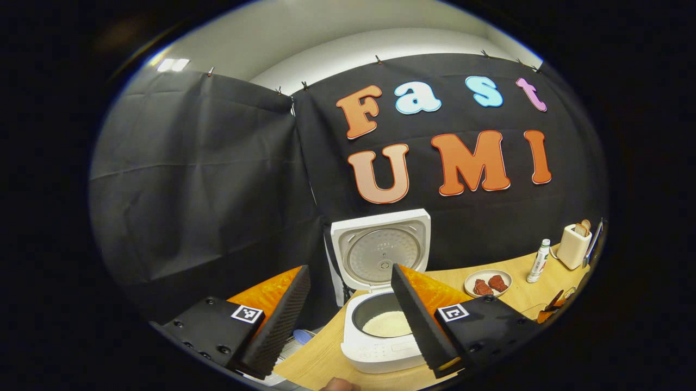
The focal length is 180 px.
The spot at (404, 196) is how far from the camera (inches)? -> Looks like 31.3 inches.
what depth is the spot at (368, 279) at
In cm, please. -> The spot at (368, 279) sits about 43.2 centimeters away.
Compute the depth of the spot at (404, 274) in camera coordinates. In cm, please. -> Maybe 12.2 centimeters.
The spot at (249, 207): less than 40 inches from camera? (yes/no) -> Yes
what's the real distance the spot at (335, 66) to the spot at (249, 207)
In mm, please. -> It comes to 1232 millimeters.
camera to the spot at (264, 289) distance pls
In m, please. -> The spot at (264, 289) sits about 0.094 meters away.
